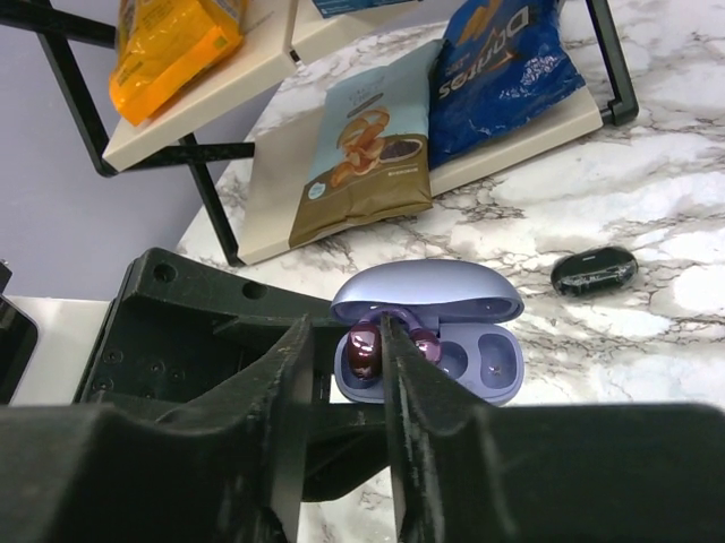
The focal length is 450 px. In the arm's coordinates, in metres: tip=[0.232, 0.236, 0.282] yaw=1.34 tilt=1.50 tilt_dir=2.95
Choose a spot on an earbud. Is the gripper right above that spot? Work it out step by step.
Earbud: pixel (364, 336)
Going straight down, the gripper lands at: (352, 336)
Gap right in the image: about 0.004 m
Gap up in the image: about -0.001 m
Image right, in the arm's axes = (cos(yaw), sin(yaw)) = (cos(1.34), sin(1.34)) = (0.229, 0.973)
Image up, in the arm's axes = (-sin(yaw), cos(yaw)) = (-0.973, 0.229)
Move = gap right * image right + gap up * image up = 0.004 * (0.229, 0.973) + (-0.001) * (-0.973, 0.229) = (0.002, 0.004) m
New position = tip + move = (0.232, 0.236) + (0.002, 0.004) = (0.234, 0.240) m
Length of the move = sqrt(0.002^2 + 0.004^2) = 0.004 m
Lined up (within 0.02 m)? 0.004 < 0.02, so yes
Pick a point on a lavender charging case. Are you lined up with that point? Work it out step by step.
Lavender charging case: pixel (459, 299)
Going straight down, the gripper lands at: (352, 336)
Gap right in the image: about 0.039 m
Gap up in the image: about -0.001 m
Image right, in the arm's axes = (cos(yaw), sin(yaw)) = (cos(1.34), sin(1.34)) = (0.229, 0.973)
Image up, in the arm's axes = (-sin(yaw), cos(yaw)) = (-0.973, 0.229)
Move = gap right * image right + gap up * image up = 0.039 * (0.229, 0.973) + (-0.001) * (-0.973, 0.229) = (0.010, 0.038) m
New position = tip + move = (0.232, 0.236) + (0.010, 0.038) = (0.242, 0.274) m
Length of the move = sqrt(0.010^2 + 0.038^2) = 0.039 m
Lined up (within 0.02 m)? 0.039 >= 0.02, so no
